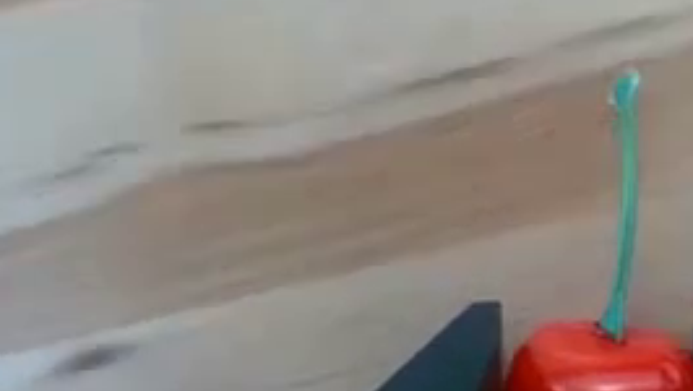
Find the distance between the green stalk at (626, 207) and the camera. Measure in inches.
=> 4 in
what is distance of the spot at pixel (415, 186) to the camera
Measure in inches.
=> 5 in
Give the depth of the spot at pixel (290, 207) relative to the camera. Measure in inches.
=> 5 in
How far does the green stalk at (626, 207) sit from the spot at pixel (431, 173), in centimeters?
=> 3 cm
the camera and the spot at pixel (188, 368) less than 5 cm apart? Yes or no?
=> no
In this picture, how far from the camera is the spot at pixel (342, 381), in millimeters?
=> 119 mm
